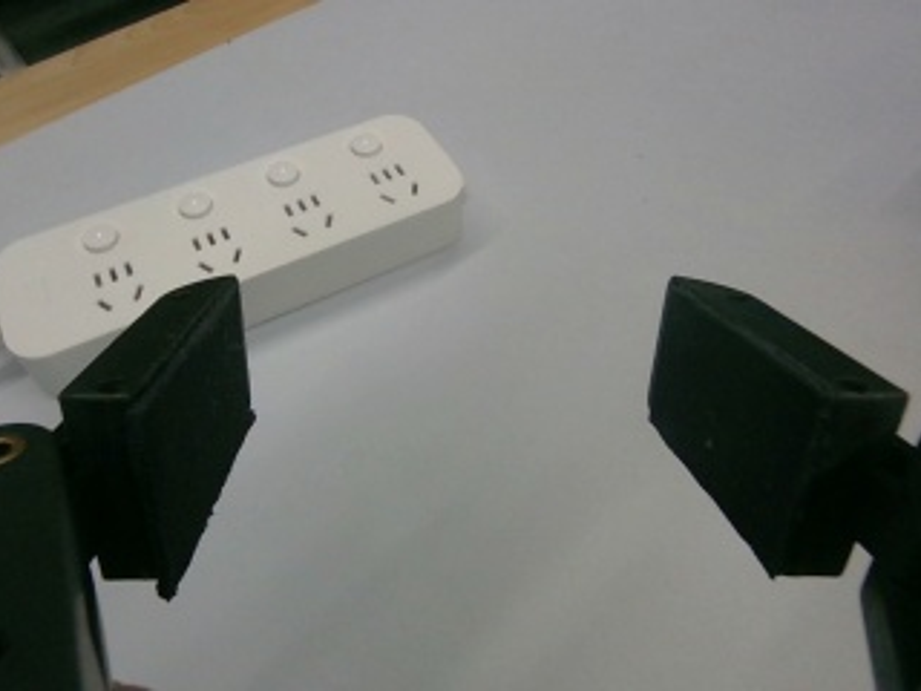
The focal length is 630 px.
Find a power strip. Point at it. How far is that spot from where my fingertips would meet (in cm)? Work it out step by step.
Where the fingertips would meet: at (464, 357), depth ≈ 11.2 cm
Power strip: at (320, 214), depth ≈ 27.5 cm
Ahead = object depth - fingertip depth = 27.5 - 11.2 = 16.3 cm
Right of the fingertips ≈ -4.9 cm
Down from the fingertips ≈ -6.0 cm
Total distance = √(ahead² + right² + down²) = √(16.3² + (-4.9)² + (-6.0)²) = 18.0 cm
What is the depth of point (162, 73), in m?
0.39
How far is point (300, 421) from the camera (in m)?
0.26
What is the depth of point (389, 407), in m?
0.26
